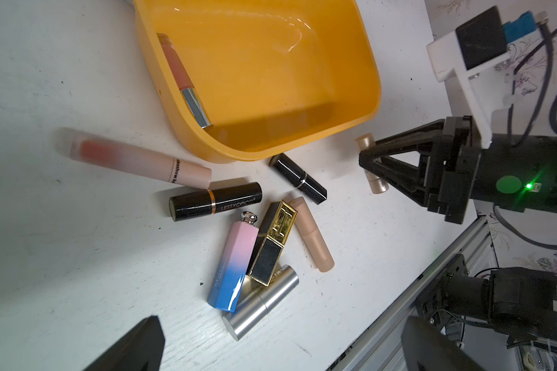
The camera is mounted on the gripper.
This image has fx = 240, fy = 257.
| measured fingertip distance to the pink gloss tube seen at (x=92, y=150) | 17 cm. |
